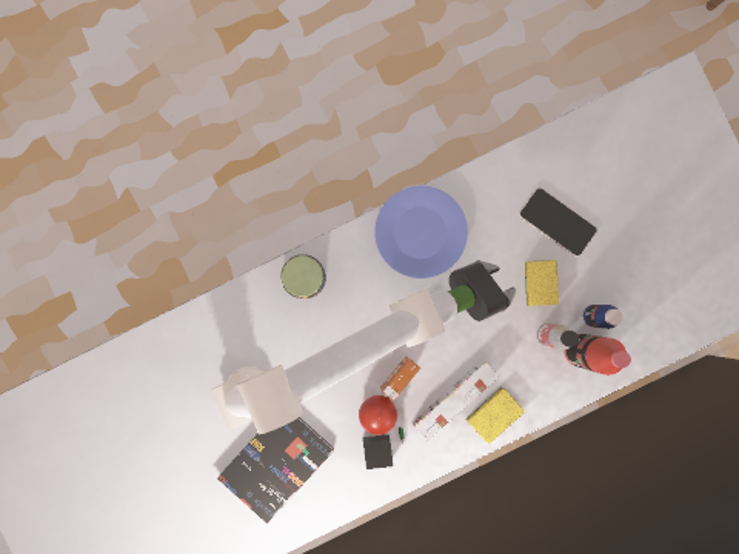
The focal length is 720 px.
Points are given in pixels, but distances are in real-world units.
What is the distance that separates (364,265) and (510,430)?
1.484 feet

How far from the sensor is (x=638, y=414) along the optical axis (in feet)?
6.210

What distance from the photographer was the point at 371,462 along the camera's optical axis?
1.408 metres

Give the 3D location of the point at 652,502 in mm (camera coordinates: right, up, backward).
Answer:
(543, -434, -1383)

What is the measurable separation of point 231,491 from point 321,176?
998 mm

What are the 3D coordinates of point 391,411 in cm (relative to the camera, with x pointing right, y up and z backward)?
(4.4, -26.5, -140.4)

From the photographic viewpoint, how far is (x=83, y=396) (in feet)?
4.744

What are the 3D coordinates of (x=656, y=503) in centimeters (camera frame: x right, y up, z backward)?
(54.6, -43.2, -136.8)

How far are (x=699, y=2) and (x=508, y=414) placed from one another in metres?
1.442

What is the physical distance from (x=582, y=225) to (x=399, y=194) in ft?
1.242

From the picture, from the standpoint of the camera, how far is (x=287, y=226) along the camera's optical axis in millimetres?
2087

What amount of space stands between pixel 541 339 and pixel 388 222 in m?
0.386

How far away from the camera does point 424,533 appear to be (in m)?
1.772

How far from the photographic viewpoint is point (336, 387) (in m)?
1.464

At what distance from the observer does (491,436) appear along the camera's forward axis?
1.446 metres

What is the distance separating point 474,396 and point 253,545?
1.802ft

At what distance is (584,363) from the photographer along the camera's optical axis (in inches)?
53.99

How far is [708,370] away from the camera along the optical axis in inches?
77.87
